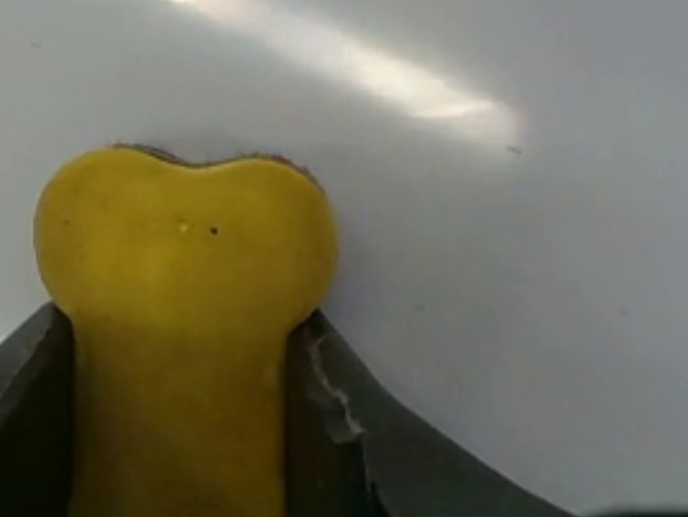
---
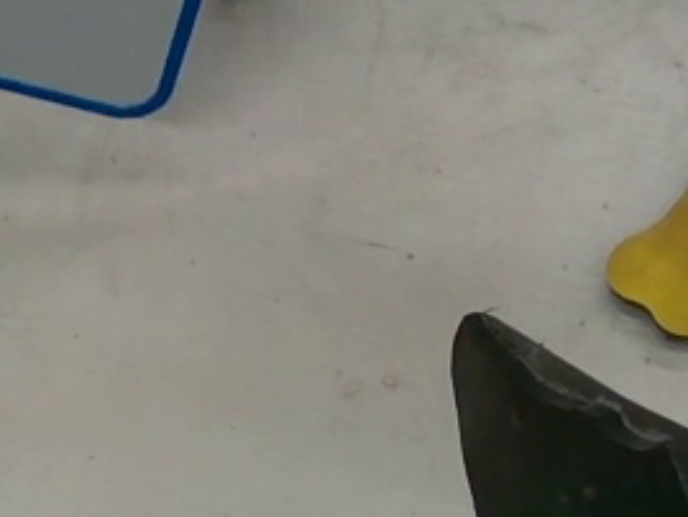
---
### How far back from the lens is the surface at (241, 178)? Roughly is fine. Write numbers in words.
Four hundred sixteen millimetres.

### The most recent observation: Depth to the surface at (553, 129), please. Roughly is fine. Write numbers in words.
Three hundred eighty-eight millimetres.

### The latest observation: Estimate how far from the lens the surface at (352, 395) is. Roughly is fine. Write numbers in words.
Three hundred eighty-three millimetres.

